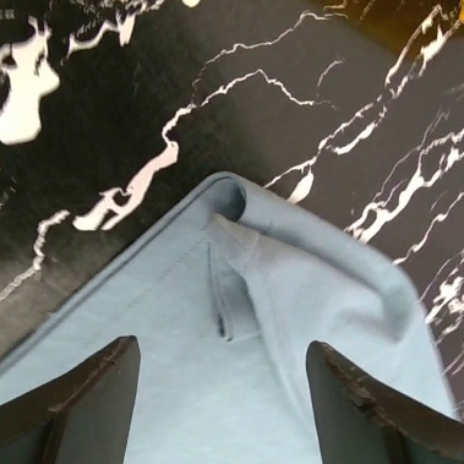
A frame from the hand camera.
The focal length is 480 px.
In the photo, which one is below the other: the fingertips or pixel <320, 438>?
pixel <320, 438>
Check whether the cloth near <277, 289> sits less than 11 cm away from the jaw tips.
yes
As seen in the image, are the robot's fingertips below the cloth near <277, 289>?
yes
